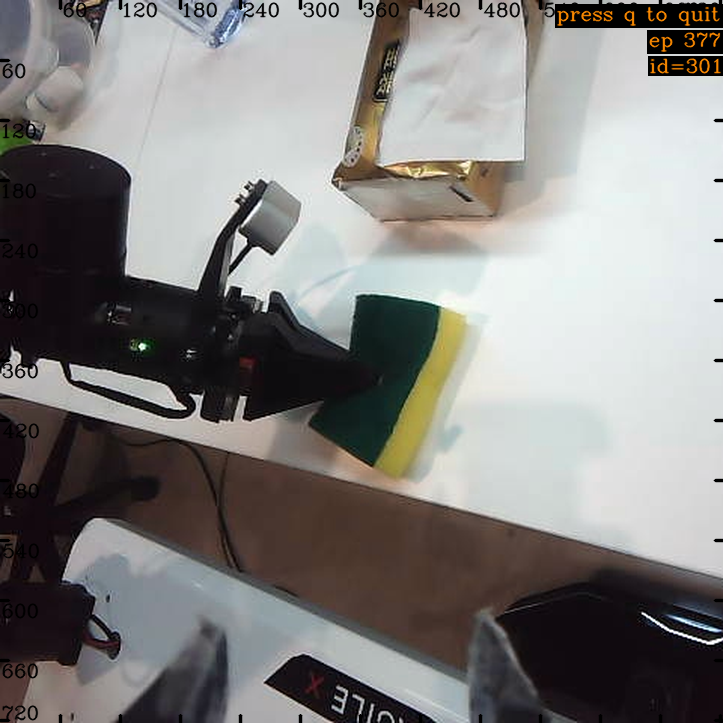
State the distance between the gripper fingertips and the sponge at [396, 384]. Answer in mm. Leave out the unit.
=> 310
